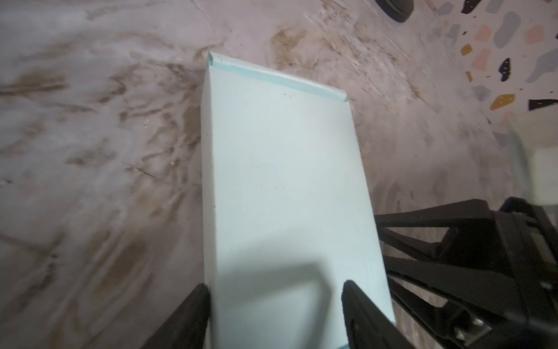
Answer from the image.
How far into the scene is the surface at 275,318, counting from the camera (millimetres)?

around 88 millimetres

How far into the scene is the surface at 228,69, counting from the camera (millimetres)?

around 113 millimetres

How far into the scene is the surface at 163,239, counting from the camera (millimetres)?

around 110 millimetres

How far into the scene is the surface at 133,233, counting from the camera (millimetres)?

around 105 millimetres

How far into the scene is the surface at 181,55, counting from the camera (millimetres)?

around 142 millimetres

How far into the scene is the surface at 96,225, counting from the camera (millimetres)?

around 99 millimetres

